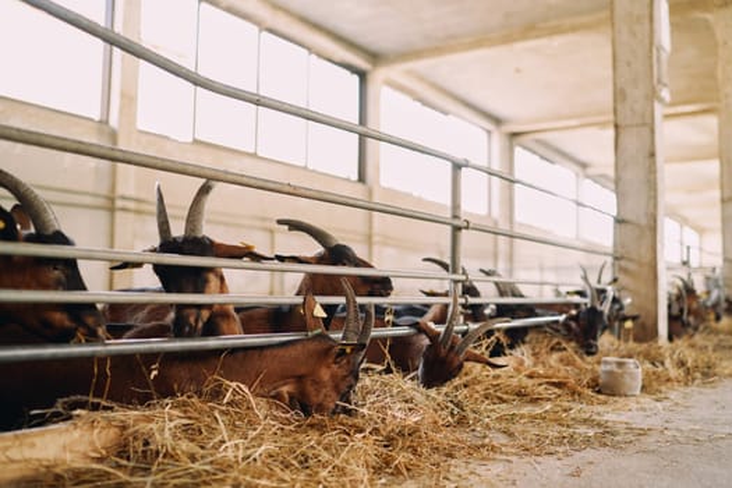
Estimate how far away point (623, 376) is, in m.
4.516
